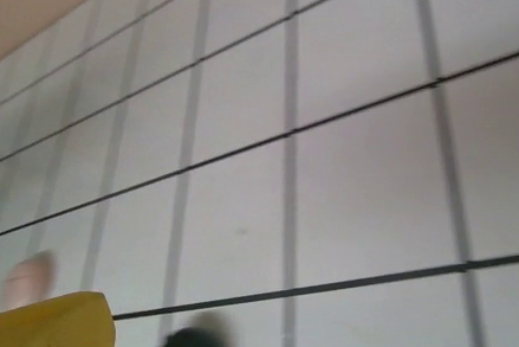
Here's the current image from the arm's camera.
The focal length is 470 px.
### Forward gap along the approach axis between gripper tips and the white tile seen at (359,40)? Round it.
9 inches

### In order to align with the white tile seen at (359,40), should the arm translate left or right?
Right

